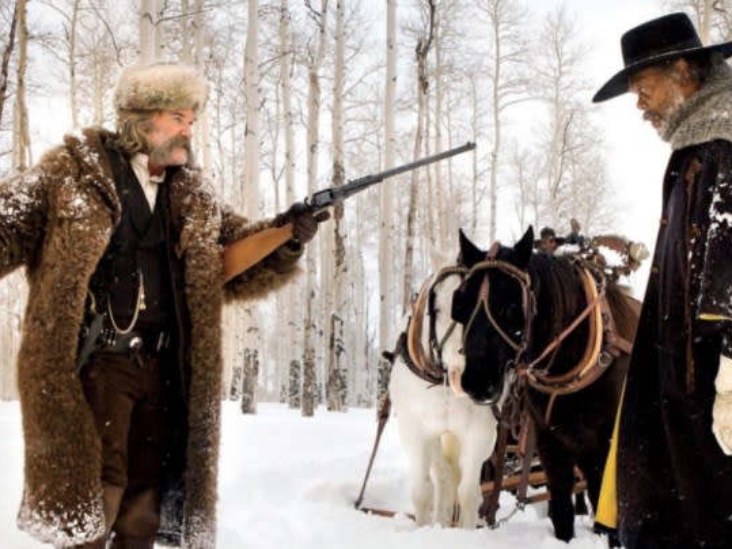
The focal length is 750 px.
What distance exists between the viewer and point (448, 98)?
2247 centimetres

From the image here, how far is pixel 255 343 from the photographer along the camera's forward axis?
49.0 feet

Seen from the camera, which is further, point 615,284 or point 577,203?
point 577,203

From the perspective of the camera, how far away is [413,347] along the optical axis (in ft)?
14.4

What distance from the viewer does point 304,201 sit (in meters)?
2.70

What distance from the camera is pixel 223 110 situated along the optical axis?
22613 millimetres

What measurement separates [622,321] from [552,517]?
1198 millimetres

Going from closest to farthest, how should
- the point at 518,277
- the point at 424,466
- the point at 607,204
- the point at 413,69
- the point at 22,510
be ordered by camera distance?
the point at 22,510 → the point at 518,277 → the point at 424,466 → the point at 413,69 → the point at 607,204

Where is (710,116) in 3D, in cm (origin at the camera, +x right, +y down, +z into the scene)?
(90, -41, 194)

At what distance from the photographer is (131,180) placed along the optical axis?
2.63 meters

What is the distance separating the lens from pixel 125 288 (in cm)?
252

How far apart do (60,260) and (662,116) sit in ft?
6.20

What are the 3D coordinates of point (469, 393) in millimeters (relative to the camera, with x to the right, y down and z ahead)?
(504, 579, 3663)

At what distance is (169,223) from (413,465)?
8.28 feet

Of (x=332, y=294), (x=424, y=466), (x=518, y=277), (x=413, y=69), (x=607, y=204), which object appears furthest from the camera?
(x=607, y=204)

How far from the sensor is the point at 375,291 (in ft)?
179

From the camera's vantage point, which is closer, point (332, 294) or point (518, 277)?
point (518, 277)

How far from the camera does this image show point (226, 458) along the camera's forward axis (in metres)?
6.88

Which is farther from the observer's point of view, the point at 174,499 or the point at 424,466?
the point at 424,466

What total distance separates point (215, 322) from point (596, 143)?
22.7 m

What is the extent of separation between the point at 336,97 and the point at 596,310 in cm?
1116

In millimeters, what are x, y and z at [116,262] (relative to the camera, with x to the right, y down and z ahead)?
(-831, -38, 2534)

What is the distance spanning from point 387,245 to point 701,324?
41.0 ft
